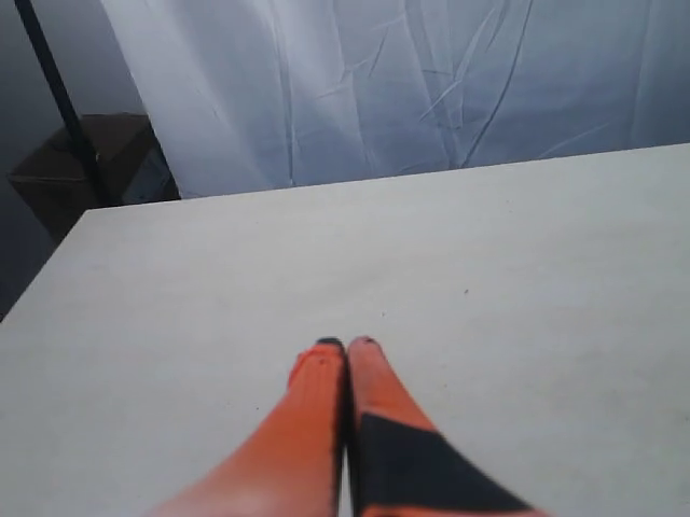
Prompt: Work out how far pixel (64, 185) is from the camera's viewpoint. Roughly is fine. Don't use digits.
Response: eighty-seven centimetres

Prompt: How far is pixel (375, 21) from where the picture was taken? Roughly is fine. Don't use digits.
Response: seventy-three centimetres

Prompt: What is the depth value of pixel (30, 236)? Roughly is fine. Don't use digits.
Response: ninety-nine centimetres

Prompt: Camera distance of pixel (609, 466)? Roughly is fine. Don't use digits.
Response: thirty-six centimetres

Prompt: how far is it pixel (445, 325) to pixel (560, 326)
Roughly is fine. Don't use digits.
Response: ten centimetres

